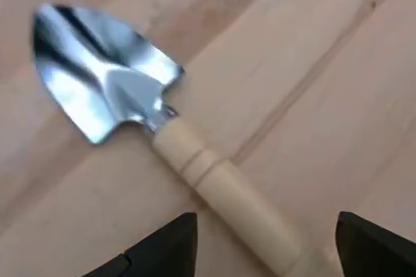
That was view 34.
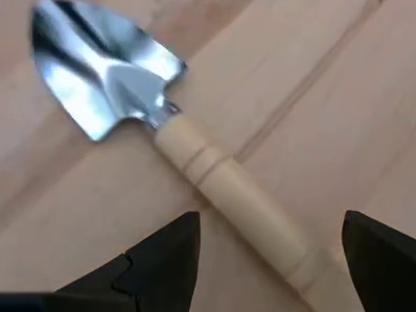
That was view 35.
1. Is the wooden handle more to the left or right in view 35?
right
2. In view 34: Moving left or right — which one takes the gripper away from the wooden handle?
left
